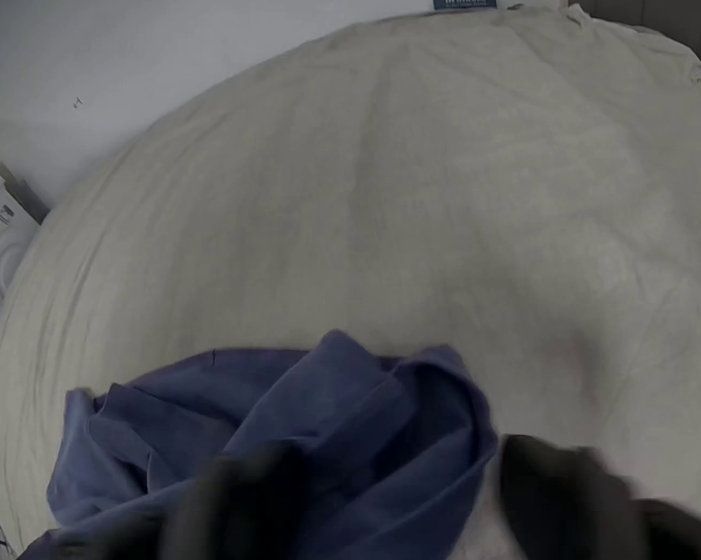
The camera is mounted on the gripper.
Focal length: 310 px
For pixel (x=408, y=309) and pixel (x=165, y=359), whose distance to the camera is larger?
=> Pixel (x=165, y=359).
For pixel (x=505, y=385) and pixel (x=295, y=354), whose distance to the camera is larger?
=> Pixel (x=295, y=354).
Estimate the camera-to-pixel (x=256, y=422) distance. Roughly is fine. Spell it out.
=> Nine centimetres.
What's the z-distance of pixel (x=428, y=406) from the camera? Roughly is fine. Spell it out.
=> Nine centimetres.
